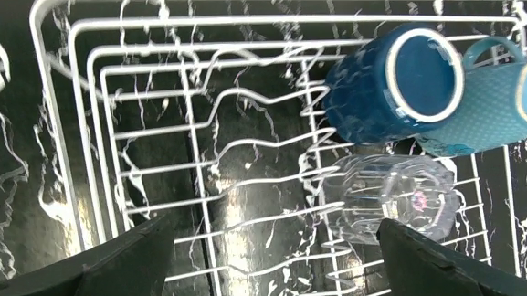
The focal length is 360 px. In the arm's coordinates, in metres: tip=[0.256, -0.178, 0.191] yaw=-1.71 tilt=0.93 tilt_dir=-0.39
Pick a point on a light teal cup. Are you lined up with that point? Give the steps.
Light teal cup: pixel (511, 100)
Where the gripper would land if it went straight down: (214, 204)
Offset right in the image ≈ 0.208 m
Offset up in the image ≈ 0.085 m
Image right, in the arm's axes = (cos(yaw), sin(yaw)) = (cos(-1.71), sin(-1.71)) = (-0.139, -0.990)
Image up, in the arm's axes = (-sin(yaw), cos(yaw)) = (0.990, -0.139)
Move = offset right * image right + offset up * image up = 0.208 * (-0.139, -0.990) + 0.085 * (0.990, -0.139) = (0.055, -0.218) m
Target = tip + move = (0.256, -0.178) + (0.055, -0.218) = (0.311, -0.396) m
Length of the move = sqrt(0.055^2 + (-0.218)^2) = 0.225 m
Lined up (within 0.02 m)? 0.225 >= 0.02, so no
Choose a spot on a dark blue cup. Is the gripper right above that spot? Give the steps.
Dark blue cup: pixel (397, 87)
Where the gripper would land if it went straight down: (214, 204)
Offset right in the image ≈ 0.114 m
Offset up in the image ≈ 0.090 m
Image right, in the arm's axes = (cos(yaw), sin(yaw)) = (cos(-1.71), sin(-1.71)) = (-0.139, -0.990)
Image up, in the arm's axes = (-sin(yaw), cos(yaw)) = (0.990, -0.139)
Move = offset right * image right + offset up * image up = 0.114 * (-0.139, -0.990) + 0.090 * (0.990, -0.139) = (0.073, -0.125) m
Target = tip + move = (0.256, -0.178) + (0.073, -0.125) = (0.329, -0.303) m
Length of the move = sqrt(0.073^2 + (-0.125)^2) = 0.145 m
Lined up (within 0.02 m)? 0.145 >= 0.02, so no
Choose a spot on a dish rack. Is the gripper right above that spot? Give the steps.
Dish rack: pixel (205, 37)
Where the gripper would land if it went straight down: (214, 204)
Offset right in the image ≈ -0.013 m
Offset up in the image ≈ 0.149 m
Image right, in the arm's axes = (cos(yaw), sin(yaw)) = (cos(-1.71), sin(-1.71)) = (-0.139, -0.990)
Image up, in the arm's axes = (-sin(yaw), cos(yaw)) = (0.990, -0.139)
Move = offset right * image right + offset up * image up = -0.013 * (-0.139, -0.990) + 0.149 * (0.990, -0.139) = (0.149, -0.008) m
Target = tip + move = (0.256, -0.178) + (0.149, -0.008) = (0.405, -0.186) m
Length of the move = sqrt(0.149^2 + (-0.008)^2) = 0.149 m
Lined up (within 0.02 m)? 0.149 >= 0.02, so no
